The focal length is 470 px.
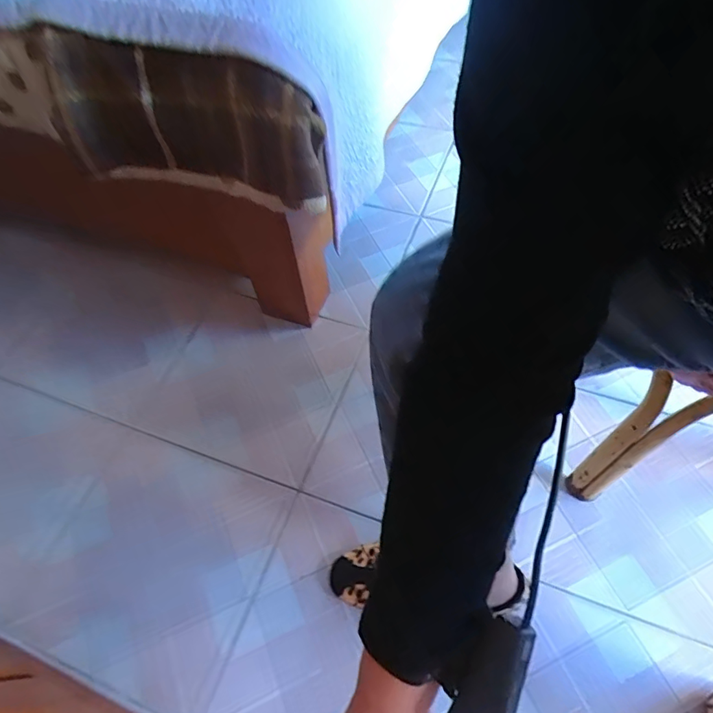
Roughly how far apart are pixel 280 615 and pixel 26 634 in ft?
1.07

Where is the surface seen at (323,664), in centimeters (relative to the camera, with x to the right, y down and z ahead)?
(-4.1, 38.3, 58.7)

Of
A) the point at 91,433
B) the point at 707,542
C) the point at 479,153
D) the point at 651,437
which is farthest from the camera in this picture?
the point at 91,433

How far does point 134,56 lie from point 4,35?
14.8 cm

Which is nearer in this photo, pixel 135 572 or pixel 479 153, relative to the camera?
pixel 479 153

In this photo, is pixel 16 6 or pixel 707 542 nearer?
pixel 16 6

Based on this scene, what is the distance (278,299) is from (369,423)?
0.864 ft

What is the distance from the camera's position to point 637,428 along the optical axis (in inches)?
20.36

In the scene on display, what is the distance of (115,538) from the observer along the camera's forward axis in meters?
0.67

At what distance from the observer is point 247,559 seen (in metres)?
0.65

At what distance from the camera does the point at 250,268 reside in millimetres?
769

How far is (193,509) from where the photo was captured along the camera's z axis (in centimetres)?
68.9

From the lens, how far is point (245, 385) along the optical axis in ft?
2.58

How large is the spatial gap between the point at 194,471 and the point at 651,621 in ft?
2.11

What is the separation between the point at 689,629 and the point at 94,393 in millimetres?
915

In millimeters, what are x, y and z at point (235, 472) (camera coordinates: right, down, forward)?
(-181, 173, 709)

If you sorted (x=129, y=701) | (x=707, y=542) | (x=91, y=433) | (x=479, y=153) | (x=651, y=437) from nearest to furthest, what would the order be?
(x=479, y=153)
(x=651, y=437)
(x=129, y=701)
(x=707, y=542)
(x=91, y=433)

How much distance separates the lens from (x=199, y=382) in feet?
2.58

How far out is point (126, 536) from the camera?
0.67 m

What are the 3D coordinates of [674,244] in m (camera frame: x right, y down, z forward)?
(0.154, -0.054, 0.230)

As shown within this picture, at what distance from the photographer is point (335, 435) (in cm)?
74.0

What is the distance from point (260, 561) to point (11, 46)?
0.69 m
